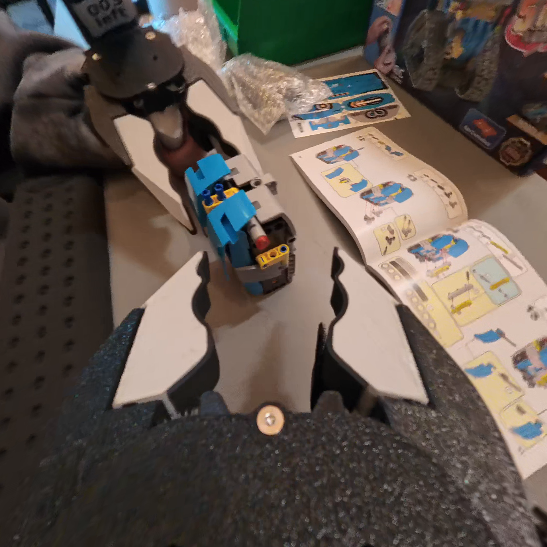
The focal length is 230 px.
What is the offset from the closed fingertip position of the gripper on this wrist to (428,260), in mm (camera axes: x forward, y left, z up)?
(66, -149, -3)

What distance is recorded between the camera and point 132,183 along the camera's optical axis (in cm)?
30.3

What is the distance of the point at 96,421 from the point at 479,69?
43.3 centimetres

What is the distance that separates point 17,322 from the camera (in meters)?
0.208

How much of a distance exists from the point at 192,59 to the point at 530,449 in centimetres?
39.4

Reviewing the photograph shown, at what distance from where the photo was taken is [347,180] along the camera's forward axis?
0.271 metres

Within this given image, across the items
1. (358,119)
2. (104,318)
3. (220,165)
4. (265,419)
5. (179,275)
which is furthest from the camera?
(358,119)

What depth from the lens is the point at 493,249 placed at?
218 millimetres

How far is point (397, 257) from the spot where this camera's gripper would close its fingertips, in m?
0.145

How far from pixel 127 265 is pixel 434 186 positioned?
344mm

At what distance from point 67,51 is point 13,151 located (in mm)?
129

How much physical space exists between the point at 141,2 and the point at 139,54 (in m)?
0.553

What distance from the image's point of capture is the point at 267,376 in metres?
0.198

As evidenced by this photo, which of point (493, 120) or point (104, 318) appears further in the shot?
point (493, 120)

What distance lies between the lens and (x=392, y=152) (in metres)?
0.288

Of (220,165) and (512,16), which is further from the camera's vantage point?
(512,16)

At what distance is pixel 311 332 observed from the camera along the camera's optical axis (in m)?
0.211

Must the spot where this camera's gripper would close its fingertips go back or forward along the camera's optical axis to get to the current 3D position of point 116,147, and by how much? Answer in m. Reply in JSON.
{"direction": "forward", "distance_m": 0.020}

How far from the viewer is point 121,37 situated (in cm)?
17.9

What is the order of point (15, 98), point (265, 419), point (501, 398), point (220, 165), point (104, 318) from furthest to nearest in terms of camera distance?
1. point (15, 98)
2. point (104, 318)
3. point (501, 398)
4. point (220, 165)
5. point (265, 419)

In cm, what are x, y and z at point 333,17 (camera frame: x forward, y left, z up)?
(36.1, -9.4, 40.2)

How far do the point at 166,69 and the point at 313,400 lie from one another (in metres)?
0.290

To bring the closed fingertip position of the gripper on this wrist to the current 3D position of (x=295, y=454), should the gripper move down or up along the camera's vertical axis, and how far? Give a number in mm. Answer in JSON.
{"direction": "down", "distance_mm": 52}

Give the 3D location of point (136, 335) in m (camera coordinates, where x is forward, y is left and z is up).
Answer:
(0.077, 0.046, -0.021)

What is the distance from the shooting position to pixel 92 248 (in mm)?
245

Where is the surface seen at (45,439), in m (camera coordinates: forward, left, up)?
(0.169, 0.168, -0.122)

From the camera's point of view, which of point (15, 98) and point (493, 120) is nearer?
point (15, 98)
